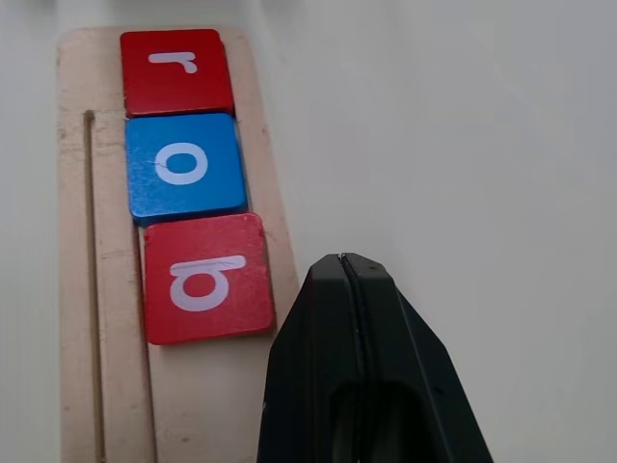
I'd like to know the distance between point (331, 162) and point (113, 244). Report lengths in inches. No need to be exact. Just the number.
3
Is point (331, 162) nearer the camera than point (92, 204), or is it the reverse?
point (92, 204)
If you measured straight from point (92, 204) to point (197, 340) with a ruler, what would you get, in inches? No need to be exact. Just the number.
2
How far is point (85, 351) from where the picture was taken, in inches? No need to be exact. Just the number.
4
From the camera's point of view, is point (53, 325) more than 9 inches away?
no
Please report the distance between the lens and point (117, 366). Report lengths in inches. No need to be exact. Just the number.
4
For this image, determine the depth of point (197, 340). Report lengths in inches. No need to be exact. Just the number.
4
